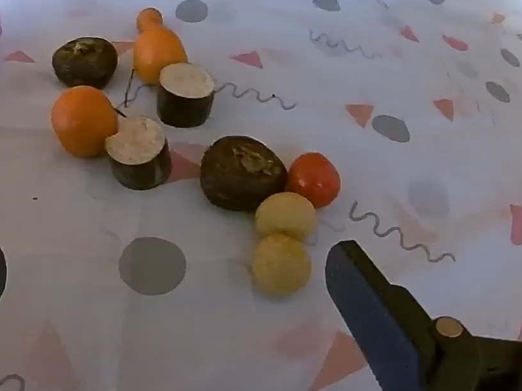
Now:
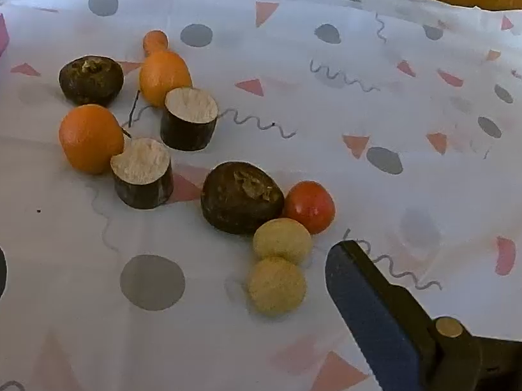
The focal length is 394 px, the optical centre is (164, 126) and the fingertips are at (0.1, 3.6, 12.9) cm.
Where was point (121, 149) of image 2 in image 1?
[115, 130]
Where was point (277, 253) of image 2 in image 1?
[280, 230]
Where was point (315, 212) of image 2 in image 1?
[320, 185]
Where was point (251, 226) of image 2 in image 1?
[253, 203]
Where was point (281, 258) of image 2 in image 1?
[284, 236]
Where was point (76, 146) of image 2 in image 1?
[68, 130]
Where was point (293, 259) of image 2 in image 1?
[298, 236]
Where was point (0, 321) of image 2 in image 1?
out of view
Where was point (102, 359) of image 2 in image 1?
[101, 348]
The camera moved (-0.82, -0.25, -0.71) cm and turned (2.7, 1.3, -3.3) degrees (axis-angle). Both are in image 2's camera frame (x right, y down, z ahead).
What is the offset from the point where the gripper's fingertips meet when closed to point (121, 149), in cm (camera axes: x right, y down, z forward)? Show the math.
Same point in image 1: (115, 130)
Lens distortion: small
With the camera's turn undone = (115, 130) rotated by (-2.7, -1.3, 3.3) degrees = (105, 146)
Disparity in x = 105 - 121 = -16 px
Pixels from centre = 105 - 164 = -59 px
Depth = (focal length · move right - pixels from centre · move ahead) / disparity = (394 · (-0.82) - (-59) · (-0.71)) / (-16) = (-323.08 - 41.89) / (-16) = -364.97 / (-16) = 22.8 cm
Right of the camera = (x - centre x) · depth / focal length = (121 - 164) · 22.8 / 394 = -2.5 cm
Down from the camera = (y - centre y) · depth / focal length = (149 - 126) · 22.8 / 394 = 1.3 cm
Offset = (right, down, depth) - fingertips = (-2.5, 1.3, 22.8) - (0.1, 3.6, 12.9) = (-2.6, -2.3, 9.9) cm
Would closing now pinch that exact spot? no
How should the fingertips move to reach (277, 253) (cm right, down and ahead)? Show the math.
Same point in image 1: (280, 230)
Lens distortion: too large to triangulate
Estimated depth ≈ 17.6 cm
Right of the camera ≈ 5.4 cm
Down from the camera ≈ 6.1 cm
Offset = (right, down, depth) - fingertips = (5.4, 6.1, 17.6) - (0.1, 3.6, 12.9) = (5.3, 2.5, 4.7) cm
Would closing now pinch that exact spot? no
